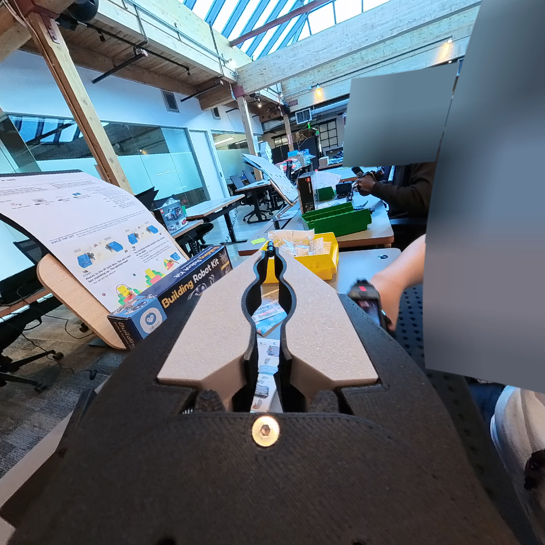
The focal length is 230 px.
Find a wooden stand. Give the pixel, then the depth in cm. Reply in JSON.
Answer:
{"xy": [67, 292], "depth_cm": 41.4}

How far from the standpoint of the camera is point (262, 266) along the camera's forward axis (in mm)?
122

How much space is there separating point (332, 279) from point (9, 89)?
487.3 cm

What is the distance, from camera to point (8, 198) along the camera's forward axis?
1.405 ft

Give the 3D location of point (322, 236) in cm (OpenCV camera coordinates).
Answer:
(19.8, -14.5, 90.9)

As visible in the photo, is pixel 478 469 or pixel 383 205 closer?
pixel 478 469

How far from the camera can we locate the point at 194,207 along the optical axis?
344.0 centimetres

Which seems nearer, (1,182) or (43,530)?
(43,530)

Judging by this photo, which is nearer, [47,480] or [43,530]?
[43,530]

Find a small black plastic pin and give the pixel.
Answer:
(269, 245)

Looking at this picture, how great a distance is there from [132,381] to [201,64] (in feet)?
20.95

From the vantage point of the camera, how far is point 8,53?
2652 millimetres

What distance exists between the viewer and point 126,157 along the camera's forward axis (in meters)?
4.49

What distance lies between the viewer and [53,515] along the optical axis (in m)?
0.04

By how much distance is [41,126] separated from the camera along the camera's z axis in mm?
3321

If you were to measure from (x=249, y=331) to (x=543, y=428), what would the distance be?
44.7cm

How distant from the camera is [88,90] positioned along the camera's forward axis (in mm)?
3834

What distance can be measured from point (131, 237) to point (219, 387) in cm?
61.6

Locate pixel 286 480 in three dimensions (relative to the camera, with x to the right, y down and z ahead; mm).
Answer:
(3, 39, 43)
